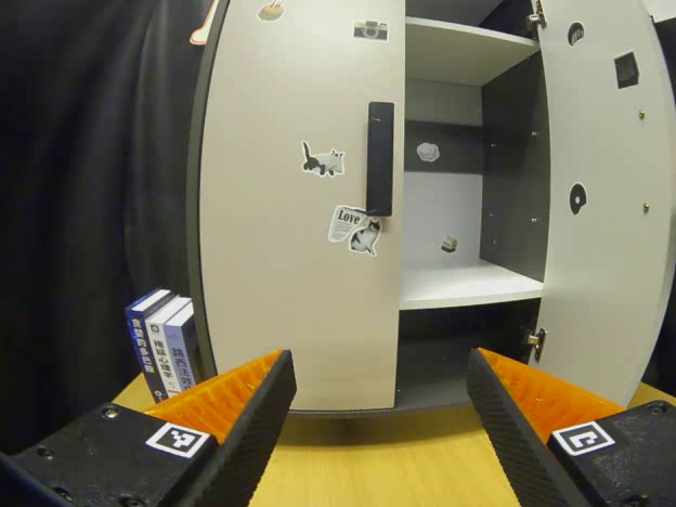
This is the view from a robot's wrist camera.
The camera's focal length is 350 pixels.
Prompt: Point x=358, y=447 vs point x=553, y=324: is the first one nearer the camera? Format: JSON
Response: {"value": false}

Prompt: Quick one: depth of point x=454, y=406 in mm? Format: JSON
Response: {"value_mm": 496}

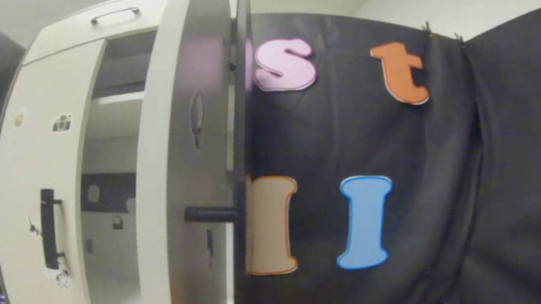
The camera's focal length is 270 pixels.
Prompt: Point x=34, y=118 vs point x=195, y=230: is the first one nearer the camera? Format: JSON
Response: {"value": false}

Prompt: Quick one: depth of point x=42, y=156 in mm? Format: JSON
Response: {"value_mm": 349}

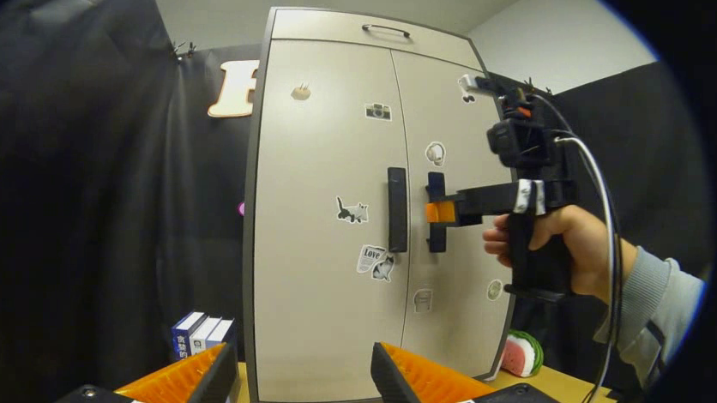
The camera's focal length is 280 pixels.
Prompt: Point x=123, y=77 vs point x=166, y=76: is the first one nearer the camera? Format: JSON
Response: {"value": true}

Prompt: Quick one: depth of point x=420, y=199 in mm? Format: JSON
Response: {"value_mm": 457}

